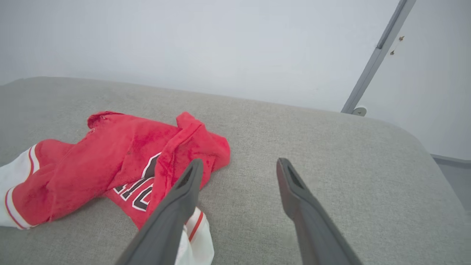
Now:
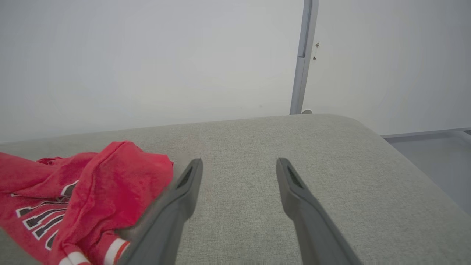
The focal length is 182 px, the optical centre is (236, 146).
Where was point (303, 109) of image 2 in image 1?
[358, 105]
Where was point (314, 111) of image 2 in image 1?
[369, 111]
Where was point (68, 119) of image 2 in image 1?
[123, 64]
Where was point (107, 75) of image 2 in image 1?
[168, 28]
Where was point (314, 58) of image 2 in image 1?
[392, 52]
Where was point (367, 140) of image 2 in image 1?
[424, 168]
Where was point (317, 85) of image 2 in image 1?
[383, 83]
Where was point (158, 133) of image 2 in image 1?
[209, 104]
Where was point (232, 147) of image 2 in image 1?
[281, 139]
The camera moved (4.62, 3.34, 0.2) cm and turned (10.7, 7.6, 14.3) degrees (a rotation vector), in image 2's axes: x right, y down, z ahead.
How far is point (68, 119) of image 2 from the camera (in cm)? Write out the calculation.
Match in image 1: (123, 64)
Lens distortion: too large to triangulate
Depth by eye ≈ 55.7 cm
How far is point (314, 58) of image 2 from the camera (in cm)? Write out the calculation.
Match in image 1: (392, 52)
Lens distortion: too large to triangulate
Depth by eye ≈ 59.3 cm
